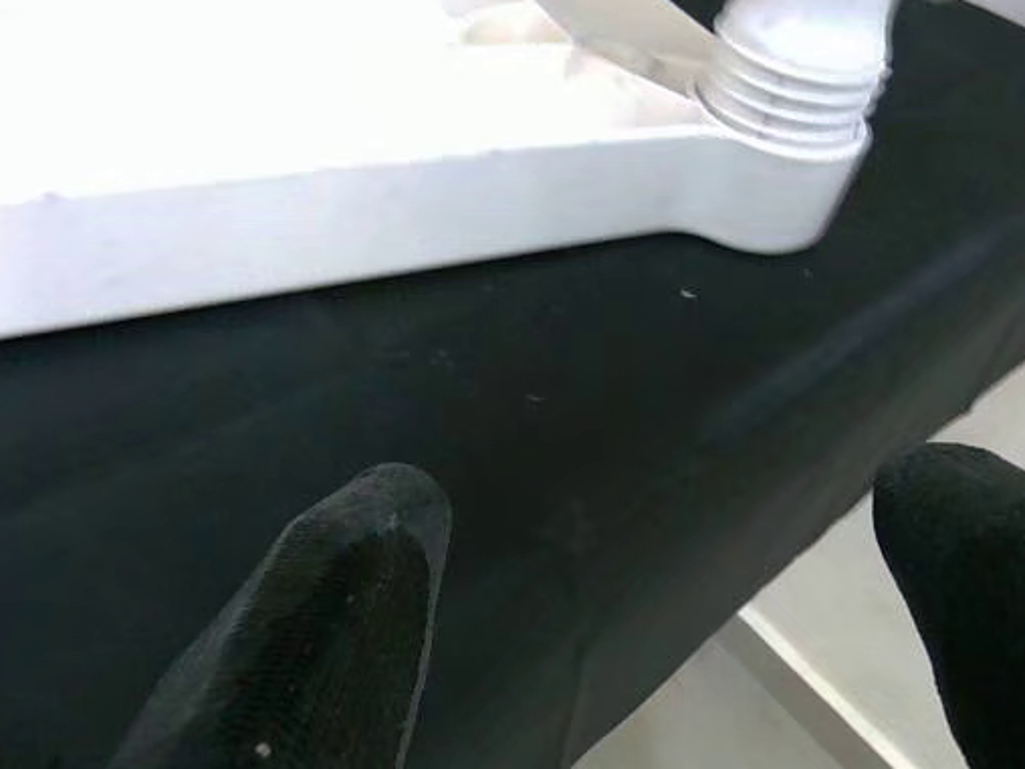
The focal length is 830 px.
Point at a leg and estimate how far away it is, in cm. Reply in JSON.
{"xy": [806, 67], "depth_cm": 24.3}
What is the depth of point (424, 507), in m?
0.09
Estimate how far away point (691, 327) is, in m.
0.28
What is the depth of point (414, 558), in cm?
8.7
